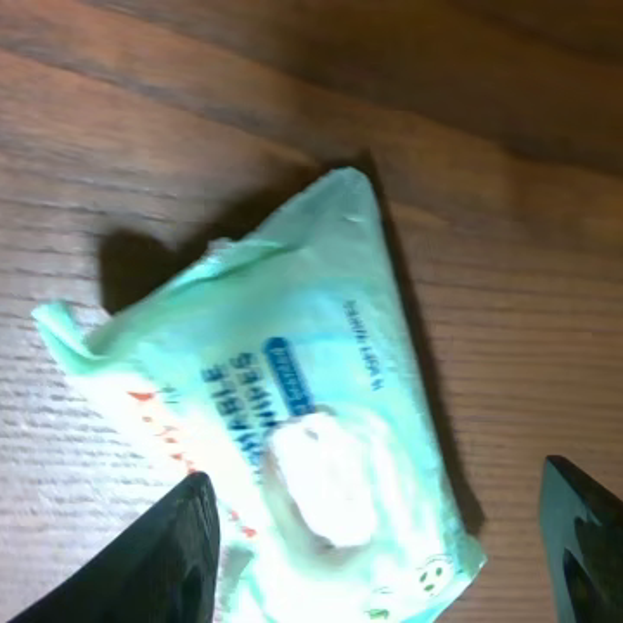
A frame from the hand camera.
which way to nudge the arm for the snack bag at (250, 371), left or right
Left.
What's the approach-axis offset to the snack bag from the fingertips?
2.2 cm.
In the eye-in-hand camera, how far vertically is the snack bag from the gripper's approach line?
1.5 cm up.
